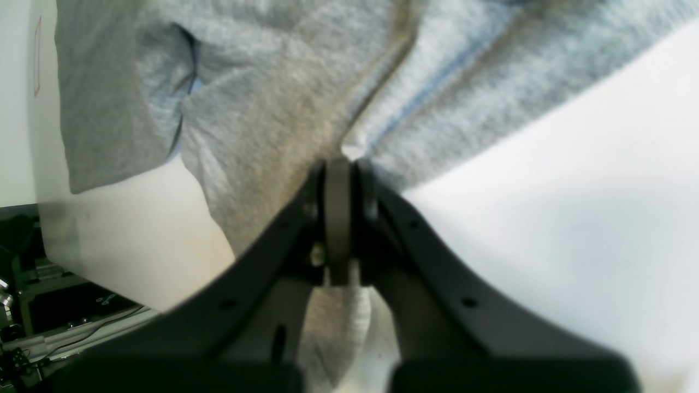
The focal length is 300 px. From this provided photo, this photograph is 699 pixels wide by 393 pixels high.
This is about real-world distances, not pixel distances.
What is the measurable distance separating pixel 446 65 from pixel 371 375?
0.12 m

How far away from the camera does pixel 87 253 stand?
37.0cm

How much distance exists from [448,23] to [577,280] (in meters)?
0.08

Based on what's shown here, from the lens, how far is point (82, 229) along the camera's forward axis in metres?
0.36

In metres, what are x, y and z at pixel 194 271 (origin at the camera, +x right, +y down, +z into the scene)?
(-0.107, 0.051, 0.206)

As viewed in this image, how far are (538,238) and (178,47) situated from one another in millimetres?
200

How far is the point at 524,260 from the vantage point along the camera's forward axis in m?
0.09

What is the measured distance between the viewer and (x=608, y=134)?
2.79 inches

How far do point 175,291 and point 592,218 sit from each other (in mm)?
259

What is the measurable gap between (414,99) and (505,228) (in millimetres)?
49

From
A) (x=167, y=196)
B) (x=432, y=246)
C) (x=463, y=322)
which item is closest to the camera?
(x=463, y=322)

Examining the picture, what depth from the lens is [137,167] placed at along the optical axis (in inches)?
9.42

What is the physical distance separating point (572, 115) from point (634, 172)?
0.062 ft

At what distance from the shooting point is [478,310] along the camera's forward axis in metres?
0.06

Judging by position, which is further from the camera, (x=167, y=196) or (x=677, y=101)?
(x=167, y=196)

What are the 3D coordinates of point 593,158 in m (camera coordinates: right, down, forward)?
(0.060, -0.009, 0.073)

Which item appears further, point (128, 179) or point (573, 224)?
point (128, 179)

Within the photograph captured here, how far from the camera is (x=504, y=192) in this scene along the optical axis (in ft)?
0.28

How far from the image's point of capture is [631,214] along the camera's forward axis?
7.0 cm

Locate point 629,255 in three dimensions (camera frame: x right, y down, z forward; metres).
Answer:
(0.067, 0.014, 0.070)

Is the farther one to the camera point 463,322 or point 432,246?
point 432,246

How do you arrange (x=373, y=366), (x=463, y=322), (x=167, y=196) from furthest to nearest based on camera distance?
(x=167, y=196) > (x=373, y=366) > (x=463, y=322)

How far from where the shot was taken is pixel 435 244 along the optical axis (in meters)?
0.07
